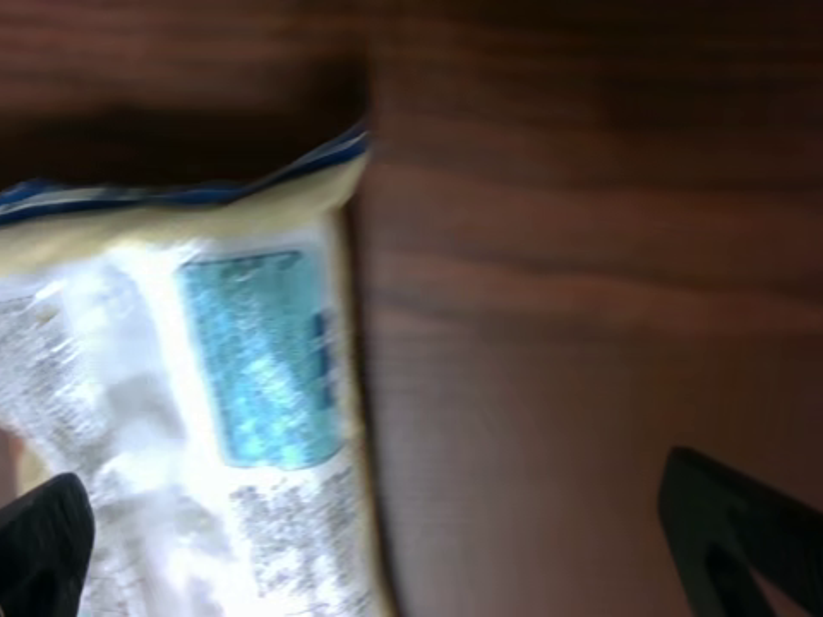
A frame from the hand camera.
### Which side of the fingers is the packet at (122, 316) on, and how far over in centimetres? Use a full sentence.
The side offset from the fingertips to the packet at (122, 316) works out to 5.9 cm left.

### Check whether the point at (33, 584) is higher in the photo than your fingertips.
No.

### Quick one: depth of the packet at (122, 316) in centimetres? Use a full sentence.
The range from the camera to the packet at (122, 316) is 13.8 cm.

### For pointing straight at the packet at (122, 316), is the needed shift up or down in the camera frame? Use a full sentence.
To point straight at the packet at (122, 316), the robot's hand shifts in its camera picture up.

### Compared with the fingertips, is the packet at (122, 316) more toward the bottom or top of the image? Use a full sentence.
The packet at (122, 316) is closer to the top edge than the fingertips.

